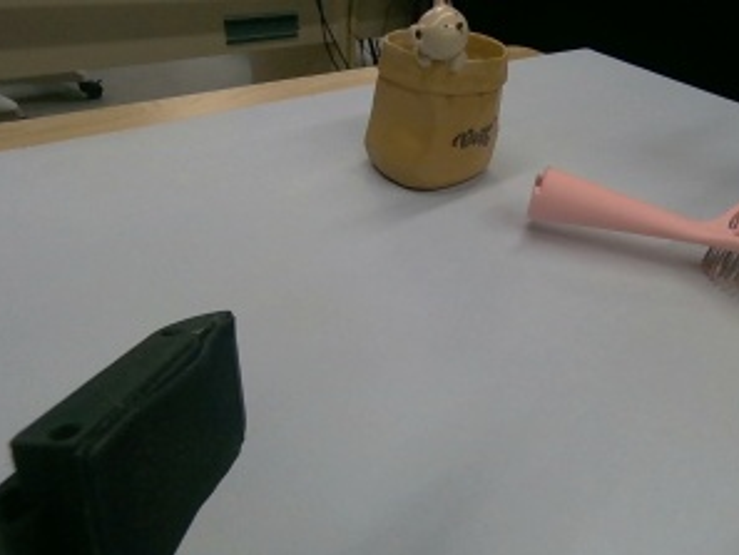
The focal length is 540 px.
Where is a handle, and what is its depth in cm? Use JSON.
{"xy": [571, 200], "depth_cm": 28.8}
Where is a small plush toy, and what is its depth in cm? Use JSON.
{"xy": [439, 31], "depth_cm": 27.1}
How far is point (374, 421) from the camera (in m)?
0.196
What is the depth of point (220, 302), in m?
0.235
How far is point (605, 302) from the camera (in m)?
0.268
